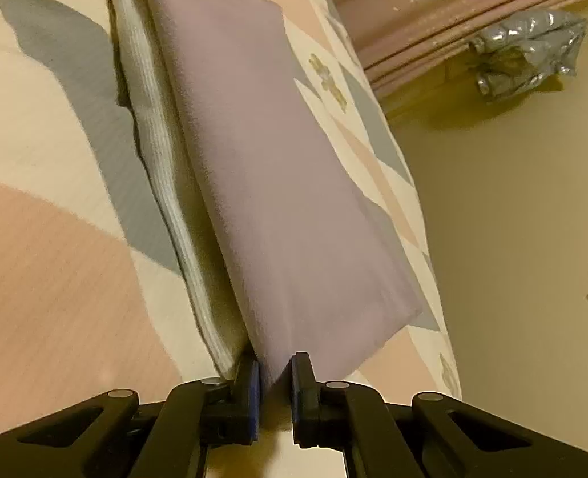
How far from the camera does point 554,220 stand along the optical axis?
142.5 centimetres

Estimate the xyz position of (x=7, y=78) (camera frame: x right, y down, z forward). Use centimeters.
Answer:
(-7.9, -4.7, 9.3)

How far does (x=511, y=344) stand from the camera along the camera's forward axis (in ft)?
4.144

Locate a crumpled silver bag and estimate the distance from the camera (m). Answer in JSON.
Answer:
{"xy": [528, 47], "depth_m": 1.509}

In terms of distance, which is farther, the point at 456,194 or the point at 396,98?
the point at 396,98

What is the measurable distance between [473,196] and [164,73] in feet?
5.924

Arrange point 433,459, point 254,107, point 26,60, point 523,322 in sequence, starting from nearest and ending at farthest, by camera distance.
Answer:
point 433,459, point 26,60, point 254,107, point 523,322

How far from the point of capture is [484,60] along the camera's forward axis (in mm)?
1701

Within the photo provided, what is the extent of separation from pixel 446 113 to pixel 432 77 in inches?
8.97

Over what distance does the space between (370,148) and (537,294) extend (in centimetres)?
112.1

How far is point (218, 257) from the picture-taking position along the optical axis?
5.50 inches

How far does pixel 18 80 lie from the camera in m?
0.097

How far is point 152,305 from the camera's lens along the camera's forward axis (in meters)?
0.117

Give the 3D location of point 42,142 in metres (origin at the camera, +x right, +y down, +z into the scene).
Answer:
(-0.066, -0.027, 0.096)

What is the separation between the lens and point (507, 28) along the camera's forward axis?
1.582m

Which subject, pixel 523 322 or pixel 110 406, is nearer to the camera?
pixel 110 406

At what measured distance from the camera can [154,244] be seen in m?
0.131

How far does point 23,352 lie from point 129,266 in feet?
0.150
